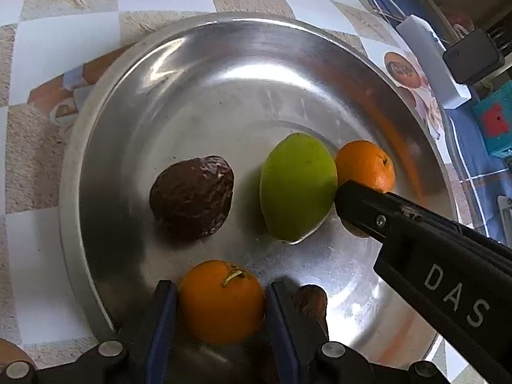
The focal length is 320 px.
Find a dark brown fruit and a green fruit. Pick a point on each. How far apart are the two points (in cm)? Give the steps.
Dark brown fruit: pixel (190, 195), depth ~ 12.2 cm
Green fruit: pixel (299, 177), depth ~ 13.3 cm
Gap across the image ~ 4.6 cm
Depth gap = 13.3 - 12.2 = 1.1 cm
Straight-line distance = sqrt(gap across the image**2 + depth gap**2) = sqrt(4.6**2 + 1.1**2) = 4.7 cm
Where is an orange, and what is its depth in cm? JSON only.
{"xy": [219, 295], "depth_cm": 10.7}
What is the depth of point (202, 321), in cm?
10.8
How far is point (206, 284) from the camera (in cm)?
11.0
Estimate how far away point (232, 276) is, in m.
0.111
